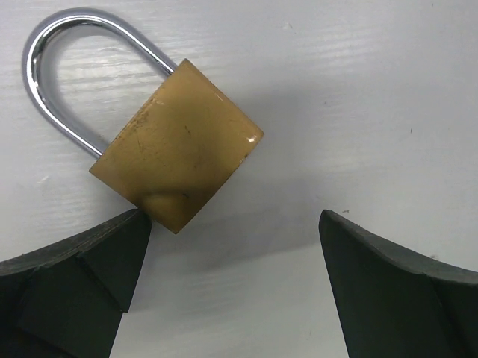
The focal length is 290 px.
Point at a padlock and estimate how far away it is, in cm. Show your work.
Location: (188, 138)
Edges: (38, 25), (219, 187)
Apparent size = √((219 - 38)² + (187 - 25)²) = 243 px
Actual size ≈ 10.4 cm
Depth = focal length · actual size / apparent size = 290 · 10.4 / 243 = 12.4 cm
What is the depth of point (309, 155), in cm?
16.4
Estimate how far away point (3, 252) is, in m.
0.142
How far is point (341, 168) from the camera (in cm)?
17.1
